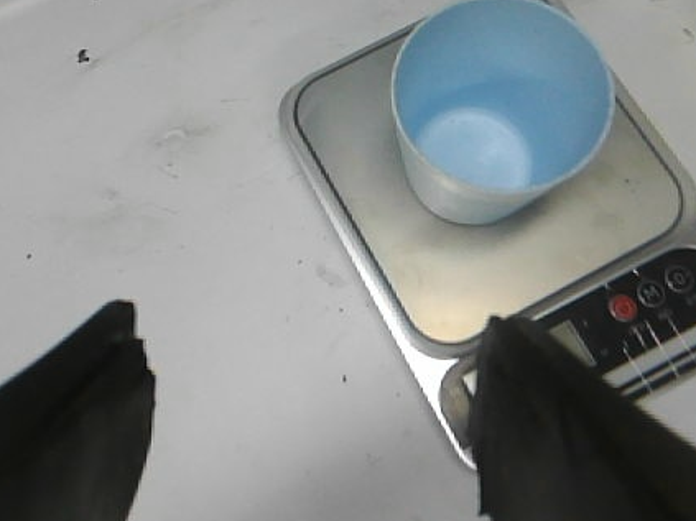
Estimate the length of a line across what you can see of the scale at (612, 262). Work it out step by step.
Real size ≈ 14.5 cm
Edges: (372, 294), (660, 139)
Apparent size = √((660 - 372)² + (294 - 139)²) = 327 px
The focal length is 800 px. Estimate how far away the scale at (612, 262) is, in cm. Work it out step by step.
Depth = focal length · real size / apparent size = 800 · 14.5 / 327 = 35.5 cm
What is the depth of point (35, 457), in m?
0.078
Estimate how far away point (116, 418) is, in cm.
10.2
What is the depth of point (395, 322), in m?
0.349
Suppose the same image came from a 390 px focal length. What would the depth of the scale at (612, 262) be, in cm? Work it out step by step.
Depth = focal length · real size / apparent size = 390 · 14.5 / 327 = 17.3 cm
